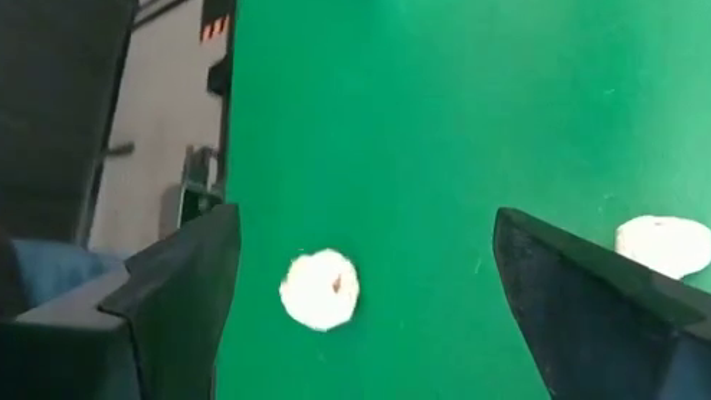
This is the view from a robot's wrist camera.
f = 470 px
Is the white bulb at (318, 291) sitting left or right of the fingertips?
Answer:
left
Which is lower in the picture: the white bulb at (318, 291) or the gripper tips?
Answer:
the white bulb at (318, 291)
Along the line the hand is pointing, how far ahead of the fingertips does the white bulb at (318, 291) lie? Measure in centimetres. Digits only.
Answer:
13.3
